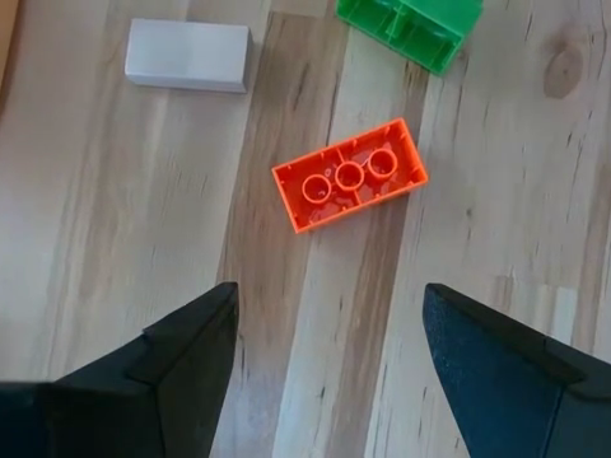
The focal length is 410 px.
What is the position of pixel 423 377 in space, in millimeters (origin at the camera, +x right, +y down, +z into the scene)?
(56, 71, 197)

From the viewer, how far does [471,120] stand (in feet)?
0.68

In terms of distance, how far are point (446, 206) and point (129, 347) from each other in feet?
0.56

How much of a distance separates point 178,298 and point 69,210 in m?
0.07

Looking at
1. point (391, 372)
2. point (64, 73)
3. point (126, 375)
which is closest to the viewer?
point (126, 375)

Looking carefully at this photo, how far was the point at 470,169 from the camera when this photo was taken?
8.08 inches

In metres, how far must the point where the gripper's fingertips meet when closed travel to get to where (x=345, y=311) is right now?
0.10

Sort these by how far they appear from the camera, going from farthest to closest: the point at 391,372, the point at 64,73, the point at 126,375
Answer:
the point at 64,73 > the point at 391,372 > the point at 126,375

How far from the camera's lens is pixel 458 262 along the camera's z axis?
0.20m

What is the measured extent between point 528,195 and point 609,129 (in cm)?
5.2

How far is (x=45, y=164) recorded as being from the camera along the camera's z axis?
0.22 metres

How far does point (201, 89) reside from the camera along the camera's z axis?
213 millimetres

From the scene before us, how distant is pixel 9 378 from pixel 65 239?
0.08 m

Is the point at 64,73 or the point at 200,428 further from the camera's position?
the point at 64,73

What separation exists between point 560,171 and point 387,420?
0.485ft

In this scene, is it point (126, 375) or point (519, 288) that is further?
point (519, 288)

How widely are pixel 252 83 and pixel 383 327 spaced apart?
0.461 feet

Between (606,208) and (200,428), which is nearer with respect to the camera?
(200,428)

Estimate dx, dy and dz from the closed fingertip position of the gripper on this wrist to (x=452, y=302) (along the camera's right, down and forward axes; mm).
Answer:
(24, -4, -17)

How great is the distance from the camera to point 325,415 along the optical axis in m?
0.20

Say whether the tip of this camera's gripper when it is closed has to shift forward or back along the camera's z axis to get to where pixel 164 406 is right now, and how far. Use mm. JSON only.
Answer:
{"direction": "back", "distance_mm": 49}

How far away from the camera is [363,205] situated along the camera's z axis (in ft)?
0.60

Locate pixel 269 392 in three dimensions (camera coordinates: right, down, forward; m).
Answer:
(-0.018, 0.080, 0.200)

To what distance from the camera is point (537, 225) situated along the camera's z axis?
0.20 m

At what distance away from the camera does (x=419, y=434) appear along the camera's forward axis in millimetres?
195

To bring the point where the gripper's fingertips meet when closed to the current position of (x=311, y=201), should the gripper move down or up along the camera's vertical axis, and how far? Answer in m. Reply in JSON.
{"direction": "up", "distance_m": 0.032}

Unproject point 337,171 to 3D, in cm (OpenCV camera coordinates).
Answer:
(1.5, -2.6, 18.7)
